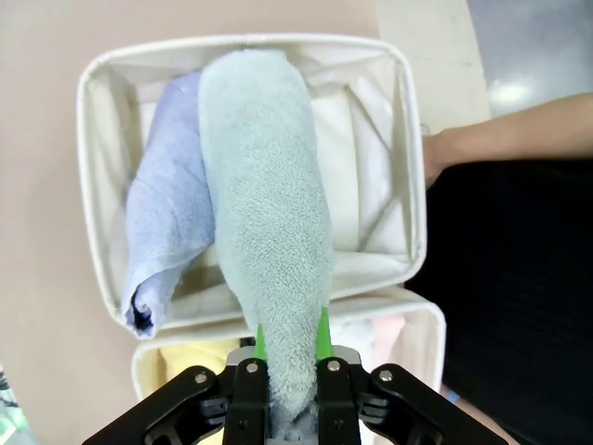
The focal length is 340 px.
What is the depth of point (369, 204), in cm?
38.3
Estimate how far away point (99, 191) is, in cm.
22.9
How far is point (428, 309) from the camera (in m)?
0.282
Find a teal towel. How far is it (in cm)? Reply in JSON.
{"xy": [272, 236], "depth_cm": 13.7}
